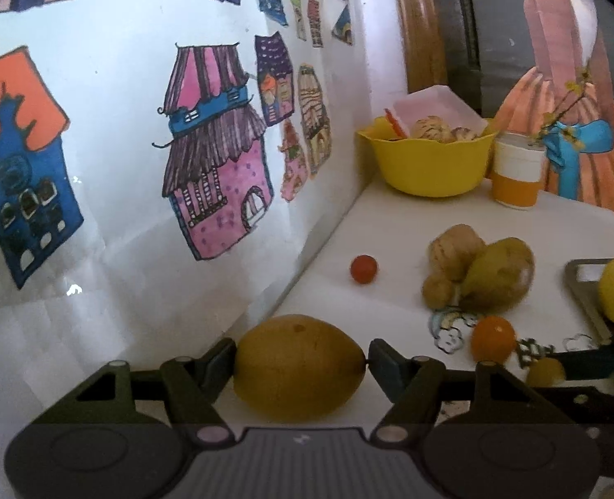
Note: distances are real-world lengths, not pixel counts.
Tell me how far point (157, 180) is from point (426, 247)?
26.1cm

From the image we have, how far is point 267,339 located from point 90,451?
98 mm

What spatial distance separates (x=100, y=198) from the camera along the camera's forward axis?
9.5 cm

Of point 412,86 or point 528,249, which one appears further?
point 412,86

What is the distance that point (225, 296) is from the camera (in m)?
0.163

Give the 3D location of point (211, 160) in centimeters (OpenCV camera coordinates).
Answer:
(-4.8, -4.5, 14.3)

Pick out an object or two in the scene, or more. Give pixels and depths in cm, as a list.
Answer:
- large yellow-brown oval fruit (298, 367): 12.4 cm

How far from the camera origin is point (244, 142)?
0.162 m

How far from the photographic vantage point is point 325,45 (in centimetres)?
28.5

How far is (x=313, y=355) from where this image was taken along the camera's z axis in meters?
0.127

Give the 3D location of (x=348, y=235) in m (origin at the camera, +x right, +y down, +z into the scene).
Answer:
(0.046, -0.015, 0.335)

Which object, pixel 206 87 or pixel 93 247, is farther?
pixel 206 87

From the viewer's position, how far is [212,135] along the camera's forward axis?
0.140 m

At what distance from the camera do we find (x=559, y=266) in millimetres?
239

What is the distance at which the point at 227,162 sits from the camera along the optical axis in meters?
0.154

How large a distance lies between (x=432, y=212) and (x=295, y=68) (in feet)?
0.823

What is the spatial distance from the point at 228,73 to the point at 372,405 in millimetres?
197

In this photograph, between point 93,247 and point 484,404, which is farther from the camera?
point 93,247
